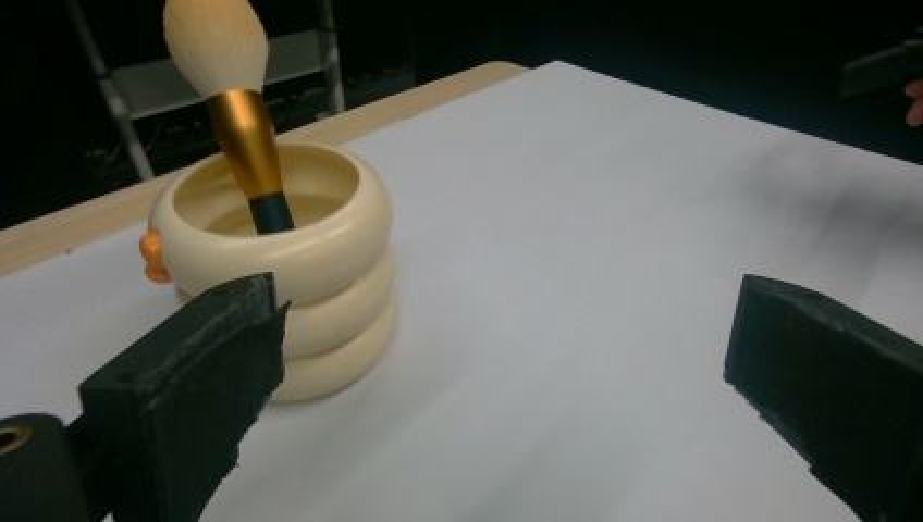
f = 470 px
<question>Facing the lens head-on, would the gold ferrule be off to your right or left?
a) right b) left</question>
<answer>a) right</answer>
<question>Starting at the middle of the photo, does the path to the gold ferrule head away from or towards the left border?
a) towards b) away from</question>
<answer>a) towards</answer>
